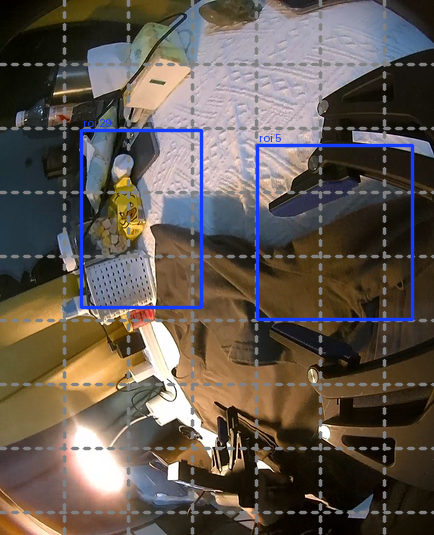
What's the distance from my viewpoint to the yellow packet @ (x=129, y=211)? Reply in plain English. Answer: Roughly 28.7 cm from the viewpoint.
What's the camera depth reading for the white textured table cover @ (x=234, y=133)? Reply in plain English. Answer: Its depth is about 15.2 cm.
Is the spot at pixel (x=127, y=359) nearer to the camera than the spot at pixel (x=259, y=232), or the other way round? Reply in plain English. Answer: The spot at pixel (x=259, y=232) is closer.
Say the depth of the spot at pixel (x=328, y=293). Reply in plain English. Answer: The spot at pixel (x=328, y=293) sits about 13.1 cm away.
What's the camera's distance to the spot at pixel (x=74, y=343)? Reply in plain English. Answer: Approximately 35.4 cm.
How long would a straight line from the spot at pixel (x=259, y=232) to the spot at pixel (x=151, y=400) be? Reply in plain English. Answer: Around 57.9 cm.
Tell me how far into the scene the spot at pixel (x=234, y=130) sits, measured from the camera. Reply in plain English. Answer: Close to 15.1 cm.
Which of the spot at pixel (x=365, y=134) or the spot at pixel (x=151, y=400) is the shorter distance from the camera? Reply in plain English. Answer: Going with the spot at pixel (x=365, y=134).
